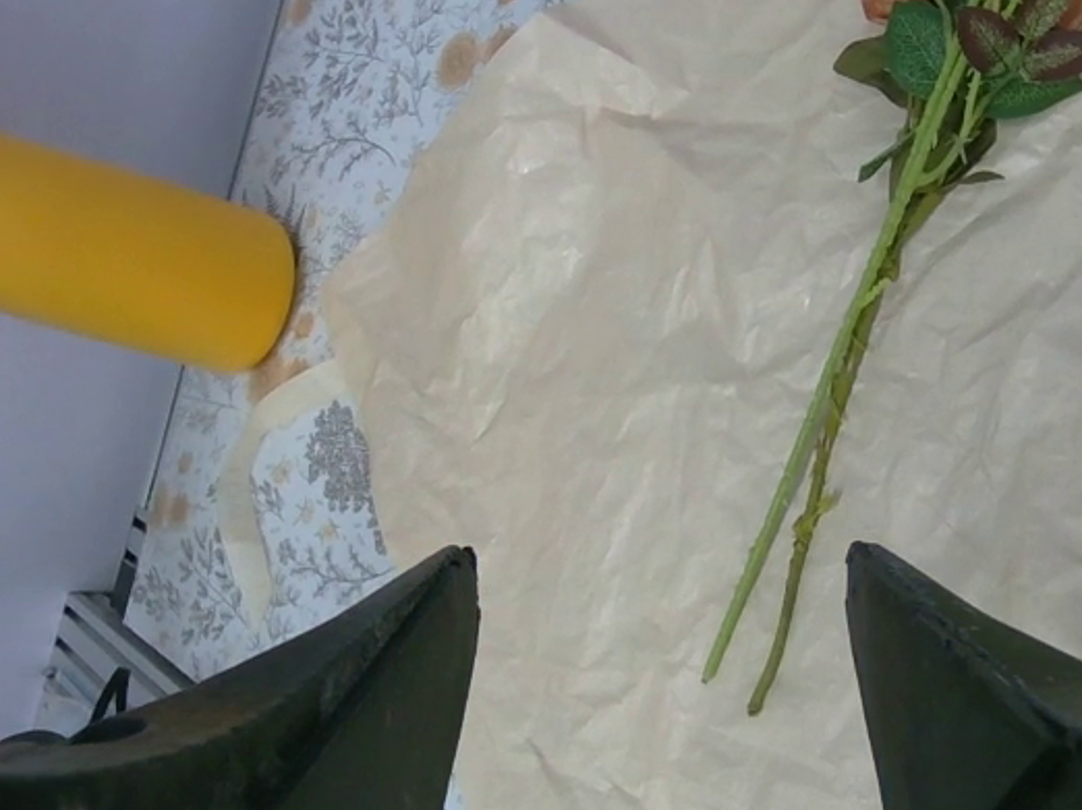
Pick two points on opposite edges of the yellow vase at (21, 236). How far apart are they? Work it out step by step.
Actual span ≈ 10.1 cm
Edges: (1, 310), (46, 148)
Span in the image = sqrt((46 - 1)^2 + (310 - 148)^2) = 168 px
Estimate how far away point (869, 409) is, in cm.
37.2
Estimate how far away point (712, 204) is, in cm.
42.4
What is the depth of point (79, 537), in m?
0.790
